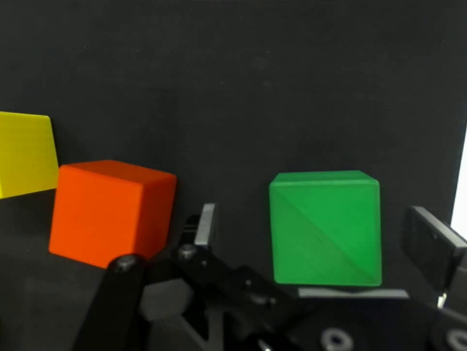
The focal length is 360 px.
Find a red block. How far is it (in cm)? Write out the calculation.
Position in the image: (115, 195)
Endpoints: (54, 205), (169, 224)
Size in pixels = √((169 - 54)² + (224 - 205)²) = 117 px
True size ≈ 6.7 cm
Distance from the camera = focal length × true size / size in pixels = 360 × 6.7 / 117 = 20.6 cm
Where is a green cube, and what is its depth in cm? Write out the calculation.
Position in the image: (324, 203)
Endpoints: (271, 231), (380, 227)
Size in pixels = √((380 - 271)² + (231 - 227)²) = 109 px
True size ≈ 5.0 cm
Distance from the camera = focal length × true size / size in pixels = 360 × 5.0 / 109 = 16.5 cm
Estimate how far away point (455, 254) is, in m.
0.120
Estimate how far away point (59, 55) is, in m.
0.241
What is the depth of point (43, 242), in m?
0.259
